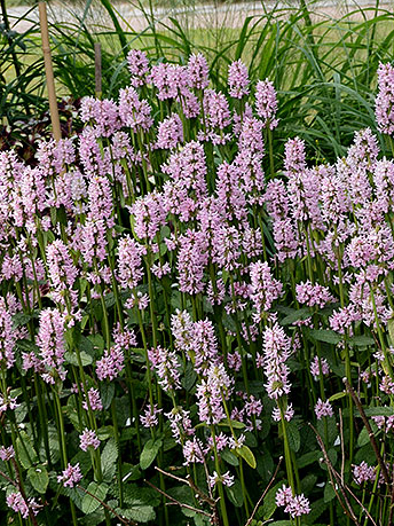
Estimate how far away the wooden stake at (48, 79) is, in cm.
264.1
